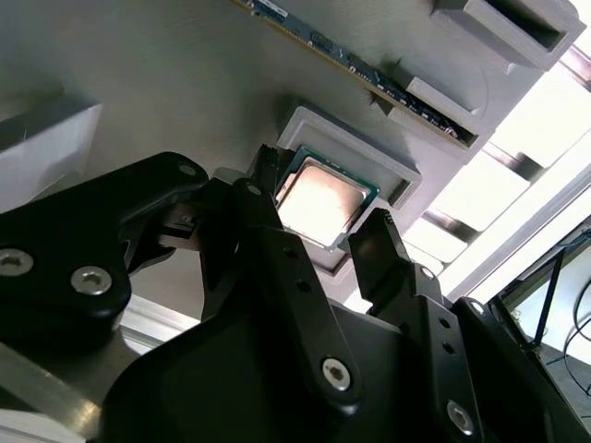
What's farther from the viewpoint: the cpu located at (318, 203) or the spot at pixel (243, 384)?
the cpu located at (318, 203)
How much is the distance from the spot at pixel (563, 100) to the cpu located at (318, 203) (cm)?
roughly 10.7 centimeters
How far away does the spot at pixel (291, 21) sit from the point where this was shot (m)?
roughly 0.116 meters
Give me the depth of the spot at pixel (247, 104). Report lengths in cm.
roughly 14.3 centimeters
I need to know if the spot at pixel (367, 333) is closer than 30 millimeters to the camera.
nope
